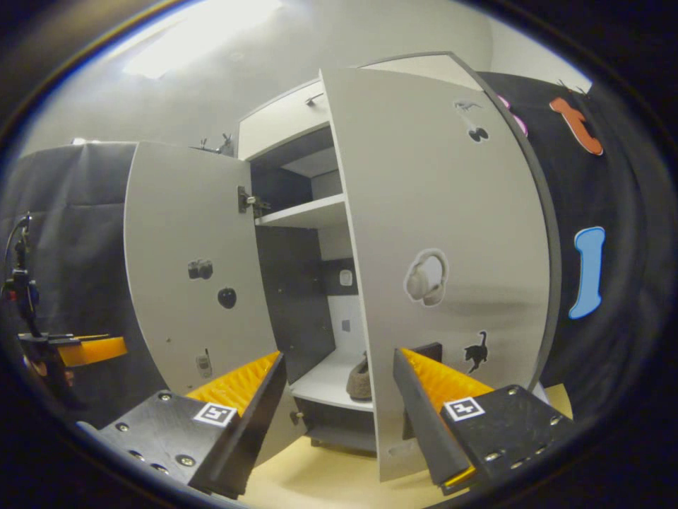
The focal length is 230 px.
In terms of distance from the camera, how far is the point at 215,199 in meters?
0.35

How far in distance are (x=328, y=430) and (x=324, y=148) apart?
2.630 feet

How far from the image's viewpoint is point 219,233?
1.155 feet

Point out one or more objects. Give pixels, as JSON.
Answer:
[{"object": "bright light panel", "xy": [200, 32]}, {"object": "dark stand", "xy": [20, 283]}, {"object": "ceiling", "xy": [251, 78]}]

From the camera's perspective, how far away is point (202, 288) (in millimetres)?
305

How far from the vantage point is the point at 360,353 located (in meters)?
0.62

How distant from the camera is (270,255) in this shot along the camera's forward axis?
0.47 meters

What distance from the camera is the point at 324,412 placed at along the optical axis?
50.3 cm

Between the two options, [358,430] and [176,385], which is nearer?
[176,385]

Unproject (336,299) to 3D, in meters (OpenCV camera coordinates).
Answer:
(-0.007, 0.151, 0.665)

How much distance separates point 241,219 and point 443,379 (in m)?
0.42

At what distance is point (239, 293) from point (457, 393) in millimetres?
374

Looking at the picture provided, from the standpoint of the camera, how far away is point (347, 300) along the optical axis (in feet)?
2.14

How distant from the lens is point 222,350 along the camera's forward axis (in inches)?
12.21

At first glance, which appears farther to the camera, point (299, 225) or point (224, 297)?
point (299, 225)

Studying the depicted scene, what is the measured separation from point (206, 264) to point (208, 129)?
3.683 ft

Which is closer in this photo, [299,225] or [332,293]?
[299,225]

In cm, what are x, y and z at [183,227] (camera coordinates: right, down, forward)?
(-23.6, -4.7, 28.7)
